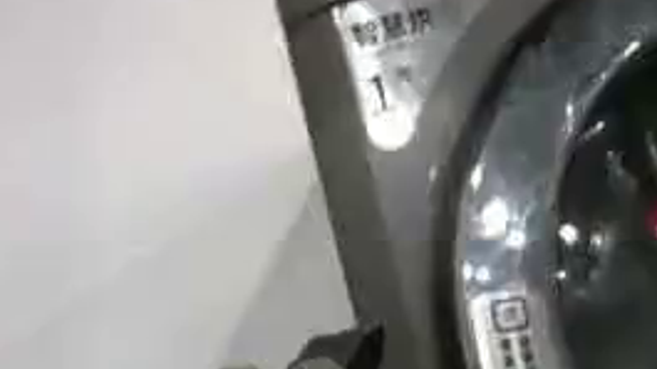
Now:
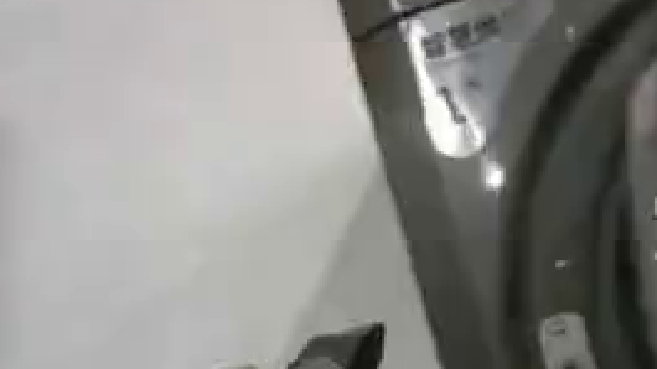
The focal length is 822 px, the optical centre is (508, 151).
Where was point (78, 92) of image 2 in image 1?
[19, 78]
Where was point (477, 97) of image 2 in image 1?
[408, 88]
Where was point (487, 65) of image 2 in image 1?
[419, 56]
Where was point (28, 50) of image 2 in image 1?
out of view
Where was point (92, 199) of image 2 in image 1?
[31, 187]
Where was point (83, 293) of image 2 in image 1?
[18, 283]
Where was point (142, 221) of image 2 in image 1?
[82, 211]
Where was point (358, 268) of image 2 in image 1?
[303, 263]
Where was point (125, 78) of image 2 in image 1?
[69, 64]
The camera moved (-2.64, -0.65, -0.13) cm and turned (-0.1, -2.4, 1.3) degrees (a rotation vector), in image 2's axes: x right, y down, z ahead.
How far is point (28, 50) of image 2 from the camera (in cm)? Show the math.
In image 1: out of view, so can't triangulate
Estimated depth ≈ 146.2 cm
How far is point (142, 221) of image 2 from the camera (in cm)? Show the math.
In image 1: (82, 211)
Lens distortion: small
Without the rotation = (82, 211) rotated by (0.1, 2.4, -1.3) degrees = (126, 217)
Parallax in x = 126 − 142 = -16 px
Pixels from centre = 126 − 508 = -382 px
Depth = (focal length × move right − pixels from centre × move ahead) / parallax = (822 × (-2.64) − (-382) × (-0.13)) / (-16) = (-2170.08 − 49.66) / (-16) = -2219.74 / (-16) = 138.7 cm
